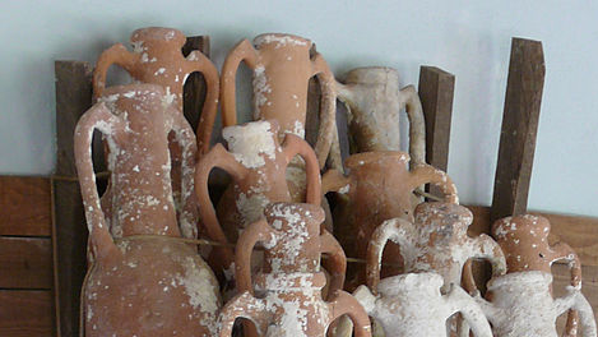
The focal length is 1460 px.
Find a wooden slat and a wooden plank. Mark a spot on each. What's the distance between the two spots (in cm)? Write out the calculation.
Wooden slat: pixel (518, 129), depth ~ 405.2 cm
Wooden plank: pixel (72, 221), depth ~ 365.2 cm
Offset across the image ~ 119.2 cm
Depth offset = 405.2 - 365.2 = 40.0 cm
Distance = sqrt(offset across the image**2 + depth offset**2) = sqrt(119.2**2 + 40.0**2) = 125.7 cm
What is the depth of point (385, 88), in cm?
382.7
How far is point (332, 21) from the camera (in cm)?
390.8
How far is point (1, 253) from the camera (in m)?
3.626
